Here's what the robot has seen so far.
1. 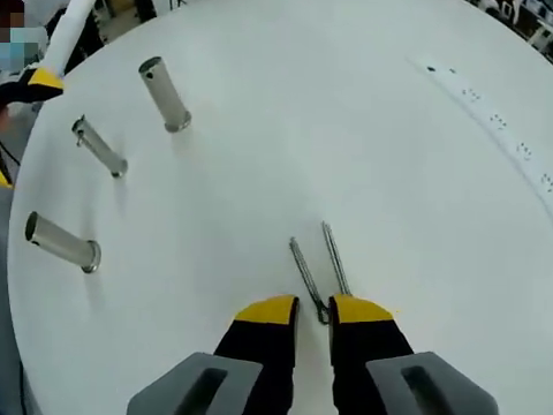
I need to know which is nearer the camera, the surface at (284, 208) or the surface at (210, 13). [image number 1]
the surface at (284, 208)
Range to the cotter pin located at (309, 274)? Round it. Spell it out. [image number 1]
five inches
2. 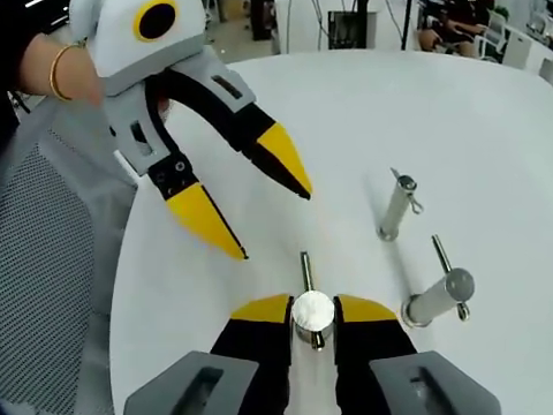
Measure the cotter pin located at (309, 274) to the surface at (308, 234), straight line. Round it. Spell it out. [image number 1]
one inch
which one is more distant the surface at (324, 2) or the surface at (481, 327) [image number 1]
the surface at (324, 2)
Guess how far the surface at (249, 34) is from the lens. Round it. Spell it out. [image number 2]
one hundred twenty-two inches
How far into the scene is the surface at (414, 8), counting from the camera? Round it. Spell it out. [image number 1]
twelve inches
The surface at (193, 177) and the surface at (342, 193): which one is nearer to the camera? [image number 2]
the surface at (193, 177)
